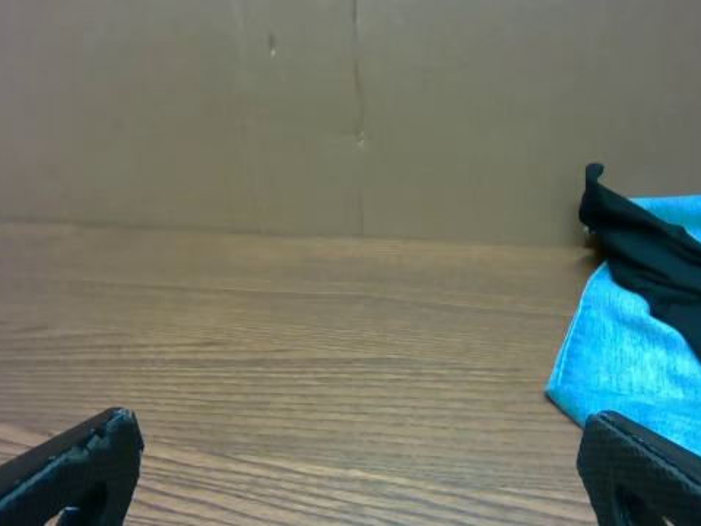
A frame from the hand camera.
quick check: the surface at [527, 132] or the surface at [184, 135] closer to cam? I'd say the surface at [527, 132].
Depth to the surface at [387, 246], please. Around 61.3 cm.
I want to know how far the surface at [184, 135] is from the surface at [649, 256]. Estimated: 56.2 cm.
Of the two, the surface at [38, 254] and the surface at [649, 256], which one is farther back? The surface at [38, 254] sits farther back.
